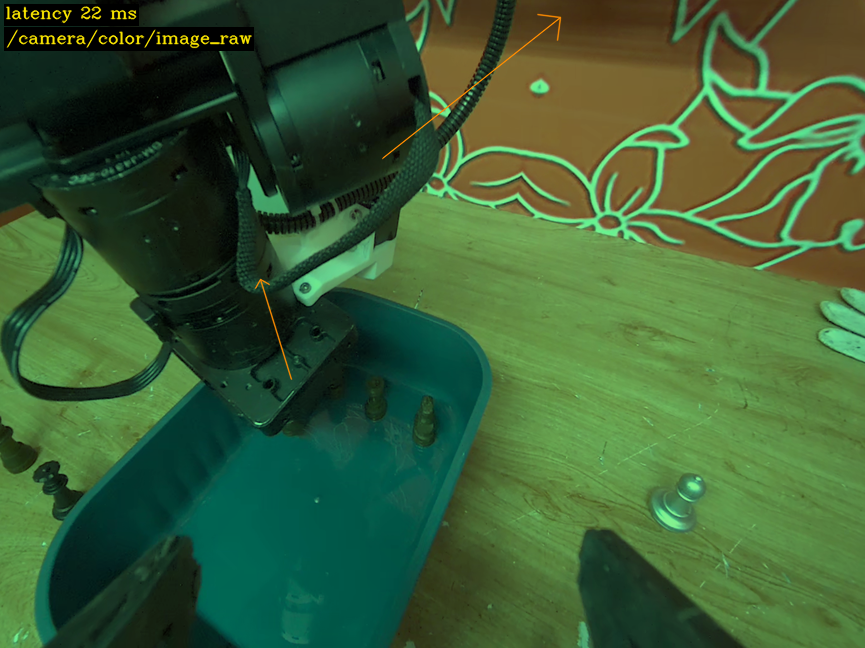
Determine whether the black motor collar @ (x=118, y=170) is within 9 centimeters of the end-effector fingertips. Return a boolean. False
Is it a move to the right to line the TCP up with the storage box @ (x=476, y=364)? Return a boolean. True
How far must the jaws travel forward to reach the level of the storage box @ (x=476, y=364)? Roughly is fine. 18 centimeters
